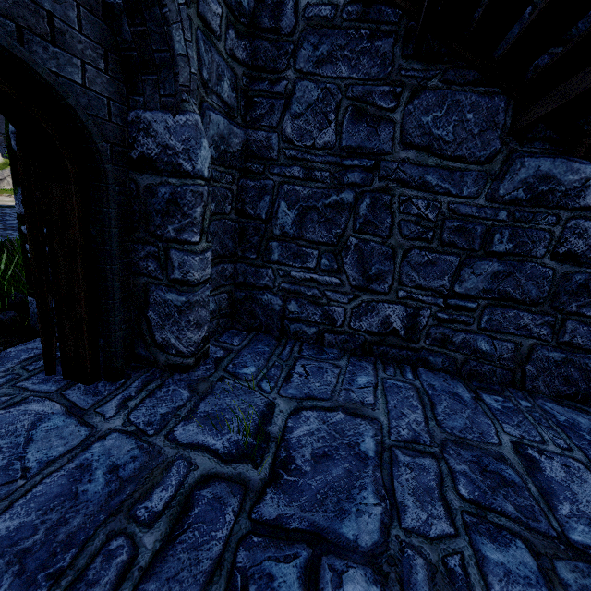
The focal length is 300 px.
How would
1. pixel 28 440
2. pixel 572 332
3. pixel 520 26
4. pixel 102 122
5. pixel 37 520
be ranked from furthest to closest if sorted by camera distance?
1. pixel 572 332
2. pixel 520 26
3. pixel 102 122
4. pixel 28 440
5. pixel 37 520

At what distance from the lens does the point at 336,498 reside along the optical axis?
7.56ft

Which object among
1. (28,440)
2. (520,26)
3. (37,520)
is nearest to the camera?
(37,520)

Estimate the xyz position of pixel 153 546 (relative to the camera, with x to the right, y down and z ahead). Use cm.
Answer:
(-88, 156, 184)

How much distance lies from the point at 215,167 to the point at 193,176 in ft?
2.89

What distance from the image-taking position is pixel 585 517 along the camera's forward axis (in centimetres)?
242

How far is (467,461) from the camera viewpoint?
285cm

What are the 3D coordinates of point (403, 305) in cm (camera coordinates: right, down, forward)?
(159, 14, 437)

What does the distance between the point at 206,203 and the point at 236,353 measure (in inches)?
83.1

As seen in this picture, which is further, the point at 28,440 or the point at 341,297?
the point at 341,297

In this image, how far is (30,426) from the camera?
8.48ft

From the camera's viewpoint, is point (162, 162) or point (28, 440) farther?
point (162, 162)

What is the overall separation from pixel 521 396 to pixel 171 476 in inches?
177

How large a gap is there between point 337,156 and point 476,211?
6.48ft

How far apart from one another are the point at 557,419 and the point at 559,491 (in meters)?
1.42

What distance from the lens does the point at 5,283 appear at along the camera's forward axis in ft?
15.1

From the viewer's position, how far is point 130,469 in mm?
2312

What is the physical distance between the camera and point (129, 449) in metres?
2.49

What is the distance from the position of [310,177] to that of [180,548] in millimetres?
4135

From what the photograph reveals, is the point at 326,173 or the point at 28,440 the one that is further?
the point at 326,173

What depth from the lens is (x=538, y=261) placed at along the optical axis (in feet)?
12.6

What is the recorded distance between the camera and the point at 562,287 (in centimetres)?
385

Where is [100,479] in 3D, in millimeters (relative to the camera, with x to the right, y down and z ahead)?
(-1456, 1374, 2203)
